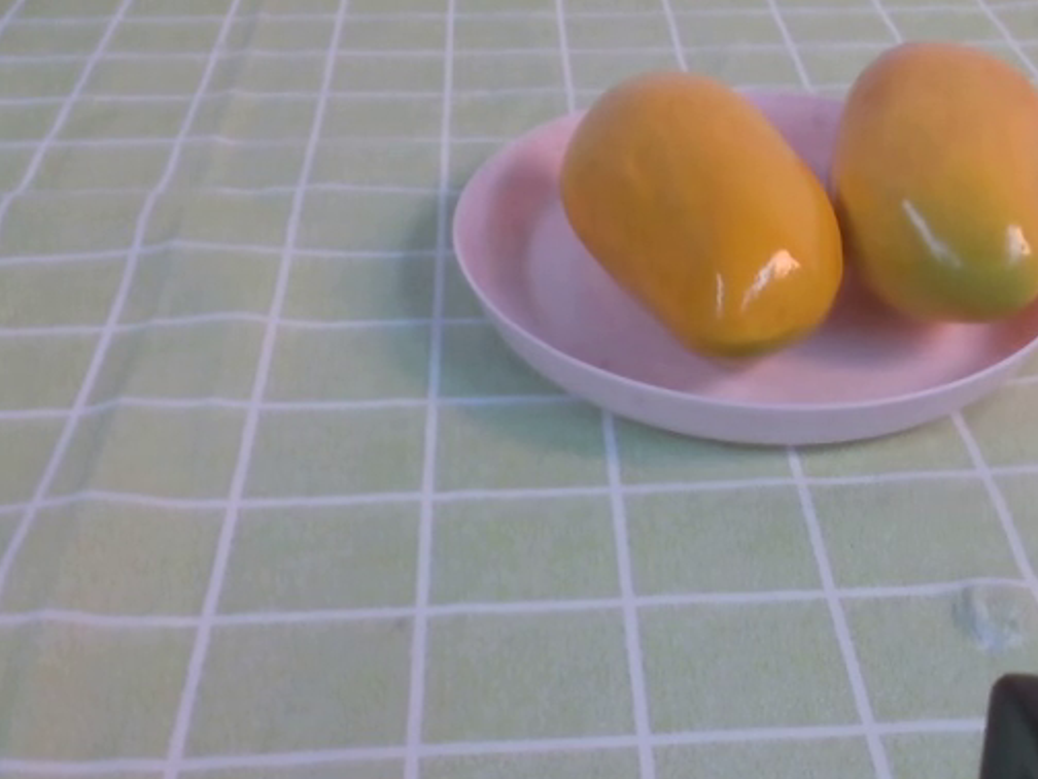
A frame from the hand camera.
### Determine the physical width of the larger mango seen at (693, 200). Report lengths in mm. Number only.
64

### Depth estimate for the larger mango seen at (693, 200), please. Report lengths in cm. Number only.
33.0

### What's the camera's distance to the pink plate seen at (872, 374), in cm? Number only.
35.4

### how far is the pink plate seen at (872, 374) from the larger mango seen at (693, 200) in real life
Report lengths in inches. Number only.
2.8

